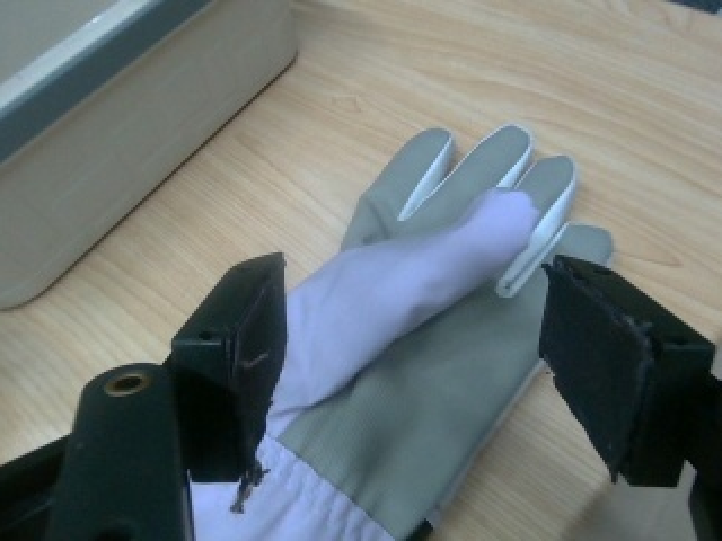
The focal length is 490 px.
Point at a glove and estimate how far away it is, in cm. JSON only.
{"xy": [404, 373], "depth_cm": 18.7}
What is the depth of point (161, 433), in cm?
5.7
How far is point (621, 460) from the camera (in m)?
0.076
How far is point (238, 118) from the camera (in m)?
0.303
